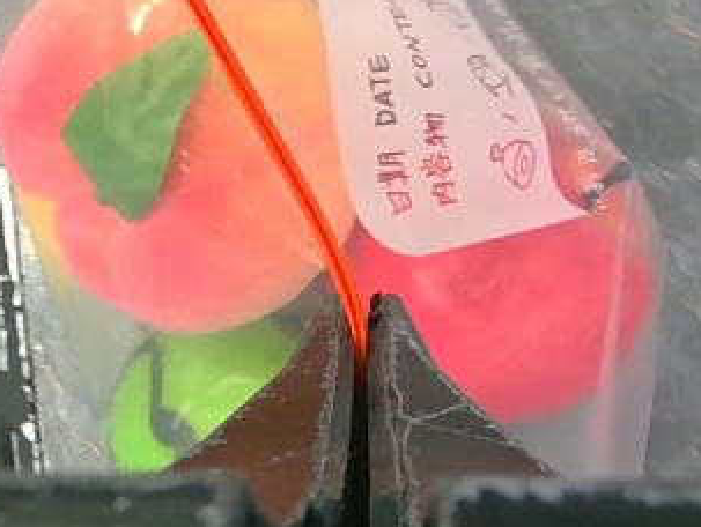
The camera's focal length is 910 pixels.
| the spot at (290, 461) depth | 3.3 inches. |
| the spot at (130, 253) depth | 7.2 inches. |
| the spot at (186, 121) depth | 6.6 inches. |
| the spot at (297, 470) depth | 3.2 inches. |
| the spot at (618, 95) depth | 14.4 inches. |
